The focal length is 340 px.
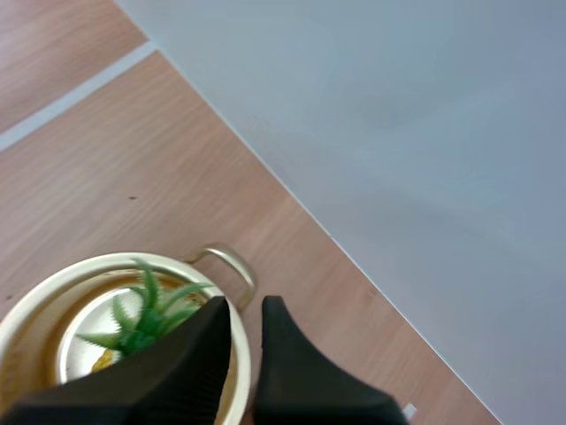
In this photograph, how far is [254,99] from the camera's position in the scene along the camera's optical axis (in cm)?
27.7

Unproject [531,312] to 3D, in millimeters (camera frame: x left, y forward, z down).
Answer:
(-156, 215, 61)

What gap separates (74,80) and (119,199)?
0.400ft

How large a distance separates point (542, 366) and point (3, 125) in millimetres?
471

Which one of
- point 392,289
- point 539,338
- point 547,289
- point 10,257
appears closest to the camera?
point 547,289

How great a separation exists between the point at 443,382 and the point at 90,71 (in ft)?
1.570

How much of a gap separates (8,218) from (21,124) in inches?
3.30

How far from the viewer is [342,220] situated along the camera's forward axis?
1.026ft

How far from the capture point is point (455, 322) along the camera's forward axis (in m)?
0.289

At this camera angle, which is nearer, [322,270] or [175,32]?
[175,32]

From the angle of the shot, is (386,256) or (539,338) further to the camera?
(386,256)

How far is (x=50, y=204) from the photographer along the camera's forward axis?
11.55 inches

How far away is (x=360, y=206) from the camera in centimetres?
27.1

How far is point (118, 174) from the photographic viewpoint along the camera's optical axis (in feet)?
1.027

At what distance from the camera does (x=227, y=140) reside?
348 millimetres

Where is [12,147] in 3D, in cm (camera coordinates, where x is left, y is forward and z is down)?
(23.5, 29.3, -5.9)

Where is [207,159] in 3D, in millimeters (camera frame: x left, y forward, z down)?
(77, 339, -55)

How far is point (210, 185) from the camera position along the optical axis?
1.099ft

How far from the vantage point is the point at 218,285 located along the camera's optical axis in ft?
1.052

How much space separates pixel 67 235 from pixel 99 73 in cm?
15.7

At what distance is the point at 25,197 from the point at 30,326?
4.96 inches

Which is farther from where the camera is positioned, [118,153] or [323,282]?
[323,282]

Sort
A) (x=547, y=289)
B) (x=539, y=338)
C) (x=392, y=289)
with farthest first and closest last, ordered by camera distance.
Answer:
(x=392, y=289), (x=539, y=338), (x=547, y=289)
